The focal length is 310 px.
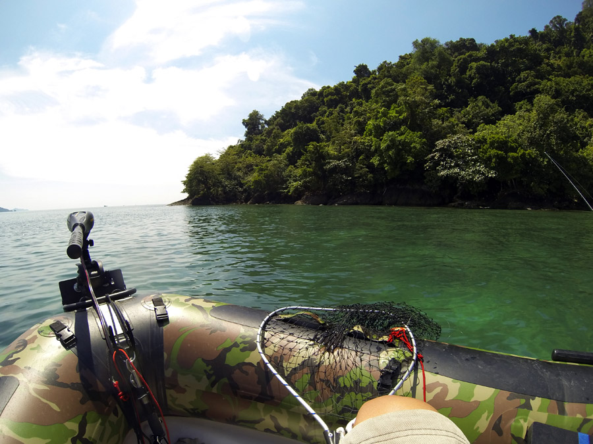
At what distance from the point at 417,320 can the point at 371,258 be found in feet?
17.8

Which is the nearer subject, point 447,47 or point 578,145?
point 578,145

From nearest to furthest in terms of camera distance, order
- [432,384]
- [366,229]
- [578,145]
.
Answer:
[432,384]
[366,229]
[578,145]

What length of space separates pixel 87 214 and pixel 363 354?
6.66 ft

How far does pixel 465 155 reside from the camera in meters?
27.8

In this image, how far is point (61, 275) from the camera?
708 cm

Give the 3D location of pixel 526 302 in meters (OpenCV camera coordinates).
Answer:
(3.48, 1.22, 4.75)

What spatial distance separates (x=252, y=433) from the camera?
2.17 meters

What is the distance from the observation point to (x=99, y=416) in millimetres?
1787

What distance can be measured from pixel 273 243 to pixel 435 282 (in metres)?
5.59

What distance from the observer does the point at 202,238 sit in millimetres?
12172

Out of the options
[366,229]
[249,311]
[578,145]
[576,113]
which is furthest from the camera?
[576,113]

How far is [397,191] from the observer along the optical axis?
32.0 meters

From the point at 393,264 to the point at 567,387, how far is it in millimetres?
5365

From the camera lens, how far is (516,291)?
17.0 feet

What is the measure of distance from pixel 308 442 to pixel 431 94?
51707mm

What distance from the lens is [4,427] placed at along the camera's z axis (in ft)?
4.83

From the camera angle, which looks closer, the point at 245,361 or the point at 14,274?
the point at 245,361

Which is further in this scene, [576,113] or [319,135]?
[319,135]

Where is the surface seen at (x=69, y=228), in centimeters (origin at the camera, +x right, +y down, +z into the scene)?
(-146, 4, 202)

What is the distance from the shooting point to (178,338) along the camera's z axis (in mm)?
2148

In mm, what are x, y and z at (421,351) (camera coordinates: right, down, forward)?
(755, 785, 1895)

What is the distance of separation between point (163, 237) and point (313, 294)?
9.76 meters
